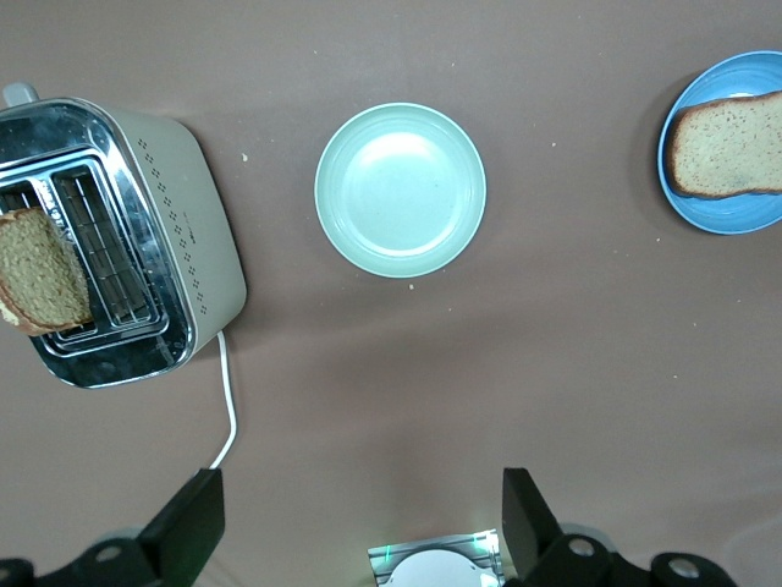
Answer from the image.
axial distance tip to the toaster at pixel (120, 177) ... 23.9 cm
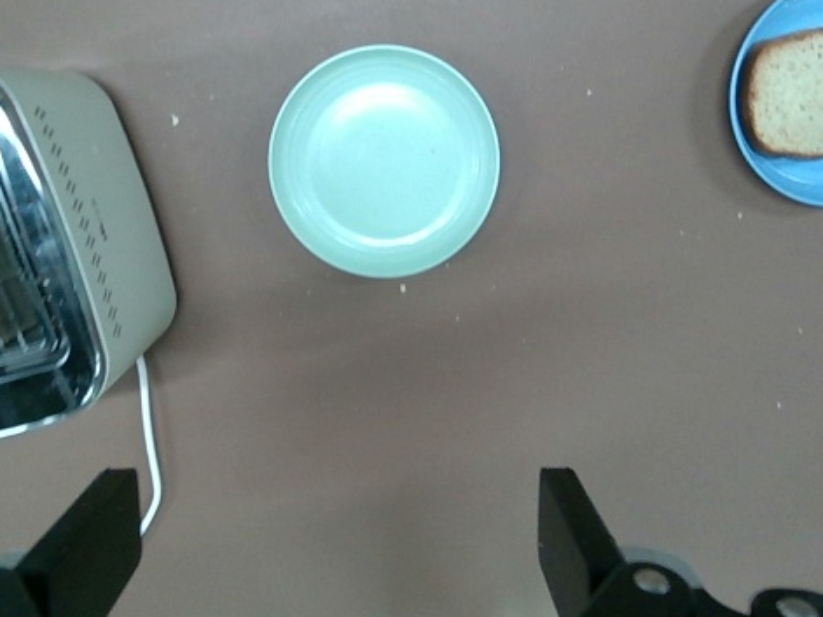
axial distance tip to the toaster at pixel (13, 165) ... 26.8 cm
